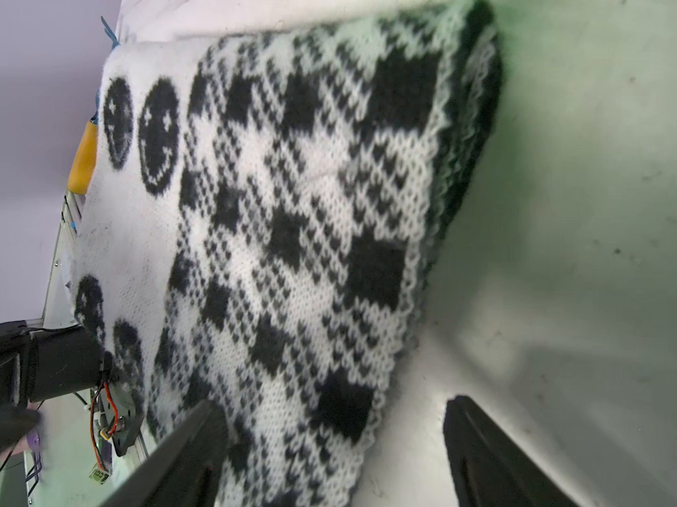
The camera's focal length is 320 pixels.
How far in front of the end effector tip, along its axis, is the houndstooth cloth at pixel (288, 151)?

6.8 centimetres

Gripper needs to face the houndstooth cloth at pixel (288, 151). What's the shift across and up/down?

Left 1.9 centimetres, up 6.0 centimetres

